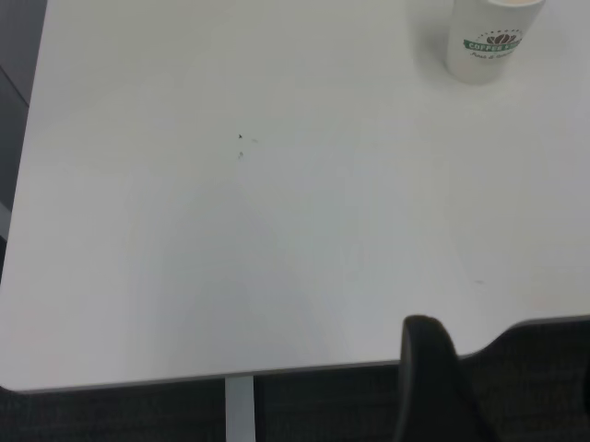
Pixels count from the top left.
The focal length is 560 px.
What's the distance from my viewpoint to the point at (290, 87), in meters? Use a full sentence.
In camera coordinates, the point at (290, 87) has a depth of 0.595 meters.
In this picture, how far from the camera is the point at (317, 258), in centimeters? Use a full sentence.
The camera is separated from the point at (317, 258) by 50.8 centimeters.
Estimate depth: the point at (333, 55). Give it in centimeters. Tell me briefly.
The point at (333, 55) is at a depth of 61.1 centimeters.
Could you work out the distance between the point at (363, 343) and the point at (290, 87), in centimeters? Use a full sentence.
In the real scene, the point at (363, 343) and the point at (290, 87) are separated by 28.2 centimeters, point to point.
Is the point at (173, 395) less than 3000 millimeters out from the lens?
Yes.
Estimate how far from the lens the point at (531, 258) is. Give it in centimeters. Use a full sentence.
Relative to the camera, the point at (531, 258) sits at a depth of 50.0 centimeters.
